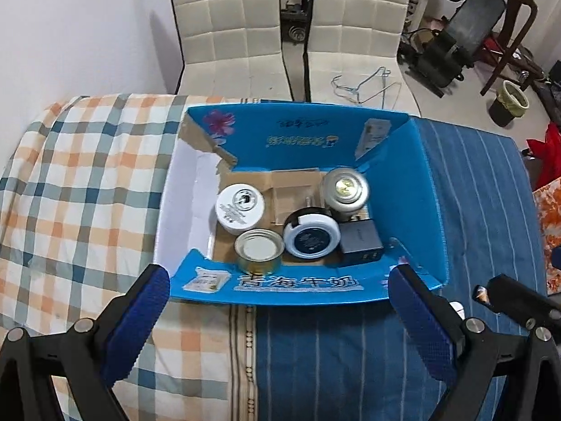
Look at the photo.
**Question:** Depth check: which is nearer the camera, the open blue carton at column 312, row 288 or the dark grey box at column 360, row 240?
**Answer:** The open blue carton, it seems.

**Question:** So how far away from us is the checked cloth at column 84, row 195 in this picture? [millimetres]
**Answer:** That's 427 millimetres.

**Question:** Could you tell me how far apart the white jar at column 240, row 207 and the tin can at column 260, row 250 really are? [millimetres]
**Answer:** Around 66 millimetres.

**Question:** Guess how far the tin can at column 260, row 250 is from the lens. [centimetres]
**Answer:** Its depth is about 35.8 centimetres.

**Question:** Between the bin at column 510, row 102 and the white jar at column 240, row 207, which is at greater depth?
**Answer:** The bin is the more distant one.

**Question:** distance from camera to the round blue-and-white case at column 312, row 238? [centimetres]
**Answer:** It's 36.0 centimetres away.

